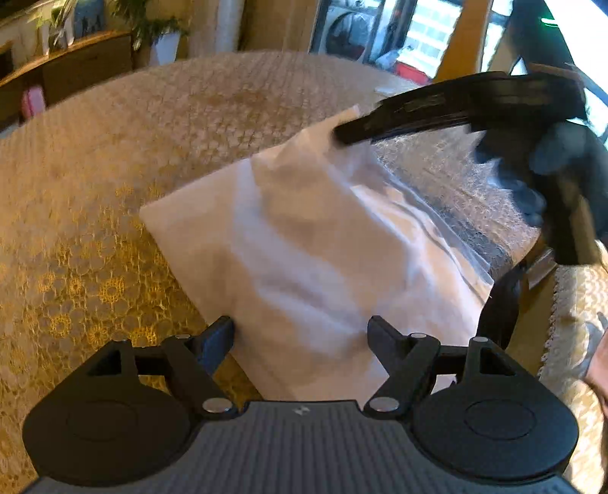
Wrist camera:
Operator: How far off is pixel column 450, row 176 from pixel column 447, row 271?
[A] 18.8 cm
[B] 27.1 cm
Robot: [A]
Operator: Distance between pixel column 477, row 201 and pixel column 184, row 133 please
[A] 34.8 cm
[B] 5.4 cm
[C] 18.7 cm
[D] 10.0 cm
Robot: [A]
Operator: I need to know which is nearer the camera, pixel column 477, row 201 or pixel column 303, row 390.
[A] pixel column 477, row 201
[B] pixel column 303, row 390
Robot: [B]
Operator: Nearer to camera: pixel column 450, row 176, or pixel column 447, row 271?
[A] pixel column 450, row 176
[B] pixel column 447, row 271
Robot: [B]
